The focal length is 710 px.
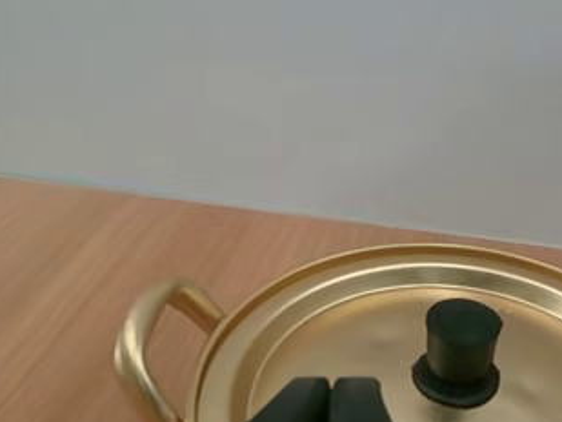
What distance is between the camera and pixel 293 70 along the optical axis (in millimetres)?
408

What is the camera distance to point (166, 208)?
0.47m

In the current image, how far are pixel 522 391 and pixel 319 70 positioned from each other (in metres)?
0.24

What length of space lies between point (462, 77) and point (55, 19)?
234 millimetres

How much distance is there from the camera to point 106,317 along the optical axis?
0.37 m

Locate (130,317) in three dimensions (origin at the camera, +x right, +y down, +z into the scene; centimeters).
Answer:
(-4.4, 3.2, 22.0)

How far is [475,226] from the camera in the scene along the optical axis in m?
0.43

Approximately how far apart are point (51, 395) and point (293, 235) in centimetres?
16.5

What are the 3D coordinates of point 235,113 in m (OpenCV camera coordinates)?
(-0.025, -0.057, 0.433)

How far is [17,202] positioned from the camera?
47.2 cm

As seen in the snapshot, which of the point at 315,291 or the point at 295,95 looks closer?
the point at 315,291

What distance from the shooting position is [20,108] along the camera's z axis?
472 millimetres

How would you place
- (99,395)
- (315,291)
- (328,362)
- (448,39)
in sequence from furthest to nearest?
(448,39), (99,395), (315,291), (328,362)

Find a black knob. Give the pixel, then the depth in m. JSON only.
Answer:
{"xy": [461, 348], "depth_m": 0.202}

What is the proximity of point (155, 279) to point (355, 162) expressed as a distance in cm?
13.3

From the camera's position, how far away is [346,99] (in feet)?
1.34

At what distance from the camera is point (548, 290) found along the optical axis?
10.39 inches
